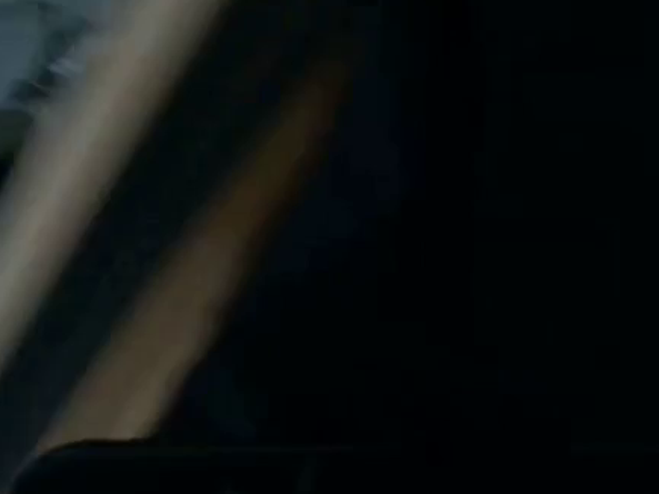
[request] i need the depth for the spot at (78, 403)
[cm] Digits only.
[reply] 13
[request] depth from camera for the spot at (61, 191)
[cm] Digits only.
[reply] 11
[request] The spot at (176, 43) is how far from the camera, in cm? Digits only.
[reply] 10
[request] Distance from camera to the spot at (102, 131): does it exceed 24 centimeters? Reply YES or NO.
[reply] NO.
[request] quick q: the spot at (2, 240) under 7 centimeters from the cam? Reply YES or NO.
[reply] NO.
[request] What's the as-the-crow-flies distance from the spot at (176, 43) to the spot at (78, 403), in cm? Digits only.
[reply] 9
